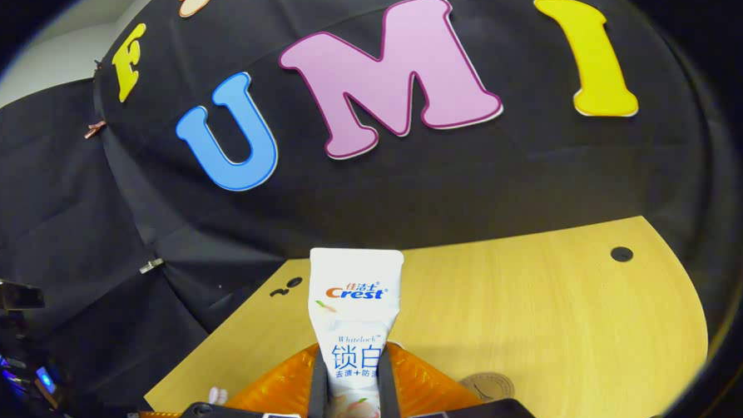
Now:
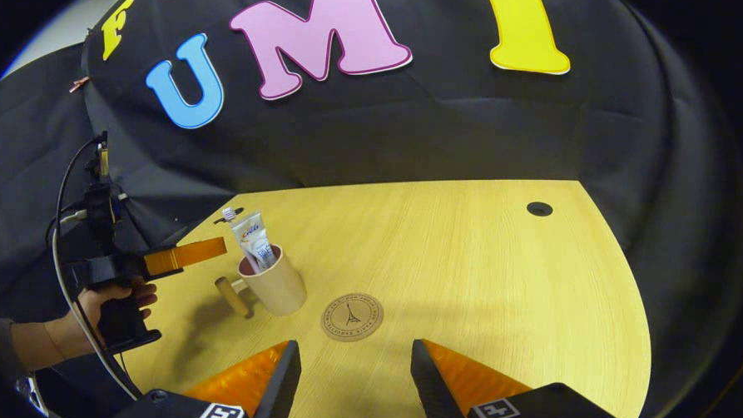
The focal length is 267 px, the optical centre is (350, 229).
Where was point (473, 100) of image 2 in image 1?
[555, 152]
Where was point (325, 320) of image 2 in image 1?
hidden
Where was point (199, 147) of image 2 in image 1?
[244, 211]
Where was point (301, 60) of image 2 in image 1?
[377, 110]
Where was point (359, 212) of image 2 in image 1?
[452, 281]
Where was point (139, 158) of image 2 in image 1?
[173, 220]
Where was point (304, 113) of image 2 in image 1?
[378, 174]
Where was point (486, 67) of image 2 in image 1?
[570, 115]
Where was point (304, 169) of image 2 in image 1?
[373, 233]
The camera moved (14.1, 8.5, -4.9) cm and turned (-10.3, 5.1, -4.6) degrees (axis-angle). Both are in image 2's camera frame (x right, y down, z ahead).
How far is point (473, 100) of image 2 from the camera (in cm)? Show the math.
In image 1: (555, 152)
Lens distortion: too large to triangulate
Estimated depth: about 44.6 cm
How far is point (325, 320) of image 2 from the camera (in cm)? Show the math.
In image 1: hidden, so can't triangulate
Estimated depth: about 35.7 cm
